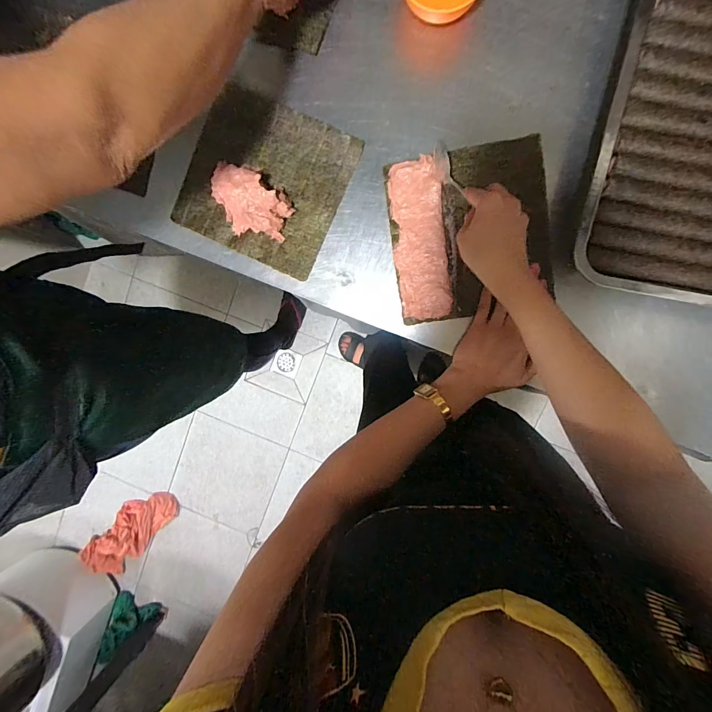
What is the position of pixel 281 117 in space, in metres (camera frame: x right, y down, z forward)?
(-0.093, -0.296, 0.440)

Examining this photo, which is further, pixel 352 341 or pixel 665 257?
pixel 352 341

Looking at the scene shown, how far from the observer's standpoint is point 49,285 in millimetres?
461

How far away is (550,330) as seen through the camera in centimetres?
33.6

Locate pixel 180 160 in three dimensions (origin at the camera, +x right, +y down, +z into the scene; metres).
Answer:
(-0.224, -0.249, 0.452)

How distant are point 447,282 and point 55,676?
6.116 ft

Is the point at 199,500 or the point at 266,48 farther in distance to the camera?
the point at 199,500

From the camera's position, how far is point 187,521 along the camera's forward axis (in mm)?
1422

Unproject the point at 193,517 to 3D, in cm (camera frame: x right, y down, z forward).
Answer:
(-65.1, 64.3, 141.8)

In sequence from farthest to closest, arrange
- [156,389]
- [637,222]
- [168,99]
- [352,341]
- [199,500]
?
[199,500], [352,341], [156,389], [637,222], [168,99]

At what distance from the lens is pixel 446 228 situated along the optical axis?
17.45 inches

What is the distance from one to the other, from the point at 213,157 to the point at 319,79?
163mm

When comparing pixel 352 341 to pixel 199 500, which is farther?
pixel 199 500

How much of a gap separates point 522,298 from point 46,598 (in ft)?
6.307

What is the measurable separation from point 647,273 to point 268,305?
1.087 m

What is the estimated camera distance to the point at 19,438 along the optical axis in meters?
0.366

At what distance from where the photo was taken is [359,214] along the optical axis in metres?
0.451

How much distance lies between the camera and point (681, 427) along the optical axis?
1.468 ft

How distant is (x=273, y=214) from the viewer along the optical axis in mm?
444

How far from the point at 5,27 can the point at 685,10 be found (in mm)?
813

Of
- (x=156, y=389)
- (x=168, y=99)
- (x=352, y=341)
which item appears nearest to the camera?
(x=168, y=99)

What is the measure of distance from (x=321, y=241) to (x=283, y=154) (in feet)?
0.385

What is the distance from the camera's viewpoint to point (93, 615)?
1.344 metres
